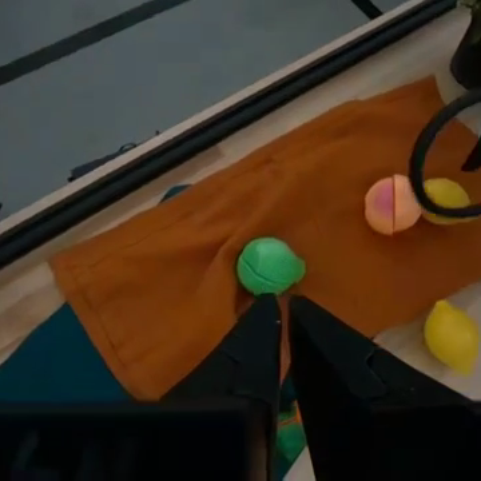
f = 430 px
(1) Would the green fruit near column 271, row 267 be too wide for fingers opened to 7 cm? Answer yes or no.
Solution: No.
(2) Is the orange cloth near column 146, row 279 found to the left or right of the lemon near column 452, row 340 in this wrist-cam image?
Solution: Left.
(3) The orange cloth near column 146, row 279 is the destination. Which way should the green fruit near column 271, row 267 be pushed: left or right?
Solution: Left.
